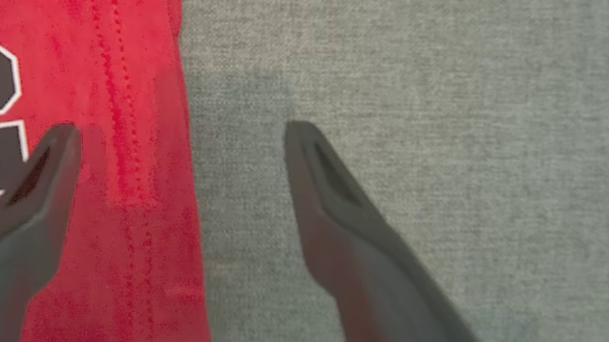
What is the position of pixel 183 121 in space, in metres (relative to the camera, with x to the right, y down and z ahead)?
(-0.028, -0.011, 0.120)

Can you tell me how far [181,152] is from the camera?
12.0 centimetres

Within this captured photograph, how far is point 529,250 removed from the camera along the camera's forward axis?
15.9cm

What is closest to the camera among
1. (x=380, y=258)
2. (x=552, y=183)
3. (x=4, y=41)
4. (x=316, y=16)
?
(x=380, y=258)

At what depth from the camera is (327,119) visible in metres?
0.14

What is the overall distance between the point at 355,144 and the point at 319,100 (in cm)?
1.5

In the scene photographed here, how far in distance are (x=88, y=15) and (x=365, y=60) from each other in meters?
0.07

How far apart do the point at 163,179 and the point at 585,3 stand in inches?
4.82

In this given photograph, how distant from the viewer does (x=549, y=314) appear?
0.16m

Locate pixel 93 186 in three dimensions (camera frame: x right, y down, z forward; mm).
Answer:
(-49, 4, 115)

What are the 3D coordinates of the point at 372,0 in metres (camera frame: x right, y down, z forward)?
(0.018, -0.045, 0.139)

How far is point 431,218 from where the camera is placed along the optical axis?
0.494 ft

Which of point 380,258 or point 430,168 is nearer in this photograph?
point 380,258

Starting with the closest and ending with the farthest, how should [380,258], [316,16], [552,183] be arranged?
[380,258], [316,16], [552,183]

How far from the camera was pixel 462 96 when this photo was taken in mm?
149

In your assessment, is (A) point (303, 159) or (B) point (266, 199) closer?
(A) point (303, 159)

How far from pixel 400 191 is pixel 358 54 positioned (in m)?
0.04

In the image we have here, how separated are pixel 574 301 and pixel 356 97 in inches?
3.20

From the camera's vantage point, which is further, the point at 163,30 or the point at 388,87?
the point at 388,87

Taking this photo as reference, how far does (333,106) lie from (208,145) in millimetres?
34

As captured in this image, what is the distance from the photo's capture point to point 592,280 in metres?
0.17

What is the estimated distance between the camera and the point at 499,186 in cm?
15.5

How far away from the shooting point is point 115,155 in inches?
4.58
